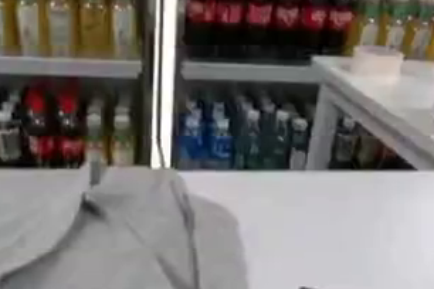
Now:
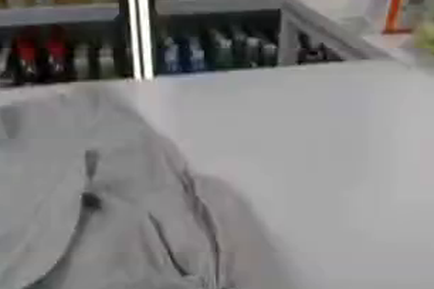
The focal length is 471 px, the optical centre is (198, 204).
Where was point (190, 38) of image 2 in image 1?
[215, 104]
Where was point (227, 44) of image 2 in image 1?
[255, 115]
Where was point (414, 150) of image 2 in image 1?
out of view
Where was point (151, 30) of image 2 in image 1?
[174, 94]
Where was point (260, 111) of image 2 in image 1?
[326, 242]
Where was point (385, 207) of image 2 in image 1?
out of view
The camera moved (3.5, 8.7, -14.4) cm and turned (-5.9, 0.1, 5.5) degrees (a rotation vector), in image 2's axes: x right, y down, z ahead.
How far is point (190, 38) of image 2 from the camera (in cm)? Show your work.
Same point in image 1: (215, 104)
Lens distortion: small
Corrected for the turn = (215, 104) rotated by (5.9, -0.1, -5.5) degrees = (202, 51)
Parallax in y = 51 - 38 = 13 px
Pixels from centre = 51 - 204 = -153 px
Depth = (focal length * move down - pixels from centre * move ahead) / parallax = (471 * 8.7 - (-153) * (-14.4)) / 13 = (4097.7 - 2203.2) / 13 = 1894.5 / 13 = 145.7 cm
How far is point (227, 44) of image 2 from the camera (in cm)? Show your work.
Same point in image 1: (255, 115)
Lens distortion: small
Corrected for the turn = (255, 115) rotated by (5.9, -0.1, -5.5) degrees = (244, 58)
Parallax in x = 244 - 227 = 17 px
Pixels from centre = 244 - 198 = 46 px
Depth = (focal length * move right - pixels from centre * move ahead) / parallax = (471 * 3.5 - 46 * (-14.4)) / 17 = (1648.5 - (-662.4)) / 17 = 2310.9 / 17 = 135.9 cm
